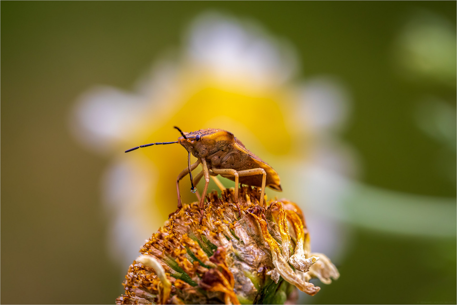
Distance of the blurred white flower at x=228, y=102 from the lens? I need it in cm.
6.2
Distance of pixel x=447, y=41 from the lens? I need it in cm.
5.3
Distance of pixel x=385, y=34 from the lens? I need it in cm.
8.7
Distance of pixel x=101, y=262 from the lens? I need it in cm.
8.2
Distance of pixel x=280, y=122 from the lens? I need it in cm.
6.2
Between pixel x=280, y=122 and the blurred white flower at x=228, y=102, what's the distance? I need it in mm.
8
